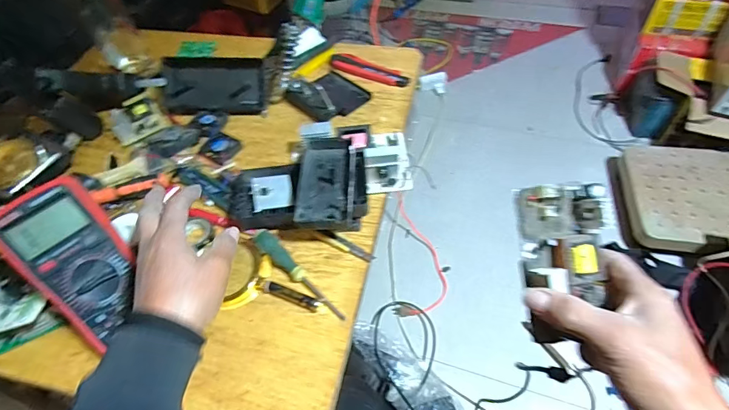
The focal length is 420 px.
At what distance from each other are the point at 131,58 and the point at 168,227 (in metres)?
0.52

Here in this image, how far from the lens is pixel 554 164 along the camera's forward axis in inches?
48.79

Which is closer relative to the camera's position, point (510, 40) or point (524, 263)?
point (524, 263)

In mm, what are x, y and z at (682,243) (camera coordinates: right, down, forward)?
(759, 92, 998)

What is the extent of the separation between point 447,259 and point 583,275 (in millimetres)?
773

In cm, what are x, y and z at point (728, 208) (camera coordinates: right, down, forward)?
(90.6, 1.0, 104.1)

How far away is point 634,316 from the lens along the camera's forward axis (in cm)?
29.5

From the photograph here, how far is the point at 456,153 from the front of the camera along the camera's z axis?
1.28m

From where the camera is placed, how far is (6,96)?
3.771 ft

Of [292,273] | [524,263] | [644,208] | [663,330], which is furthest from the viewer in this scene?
[644,208]

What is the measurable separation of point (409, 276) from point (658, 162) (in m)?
0.72

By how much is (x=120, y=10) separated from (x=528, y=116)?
117.9 cm

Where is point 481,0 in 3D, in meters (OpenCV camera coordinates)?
(0.504, -0.877, 1.798)

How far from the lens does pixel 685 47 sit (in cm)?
120.4

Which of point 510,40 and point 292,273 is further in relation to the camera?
point 510,40

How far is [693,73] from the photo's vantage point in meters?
1.16

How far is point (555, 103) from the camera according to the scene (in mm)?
1400

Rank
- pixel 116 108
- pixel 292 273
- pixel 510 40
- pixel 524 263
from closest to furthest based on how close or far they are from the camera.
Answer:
pixel 524 263, pixel 292 273, pixel 116 108, pixel 510 40

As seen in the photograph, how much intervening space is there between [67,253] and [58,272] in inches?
0.78

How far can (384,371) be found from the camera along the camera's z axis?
3.005ft

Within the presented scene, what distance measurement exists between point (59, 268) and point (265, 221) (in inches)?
8.53

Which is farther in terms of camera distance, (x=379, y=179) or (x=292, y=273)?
(x=379, y=179)

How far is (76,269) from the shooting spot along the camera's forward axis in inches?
16.88
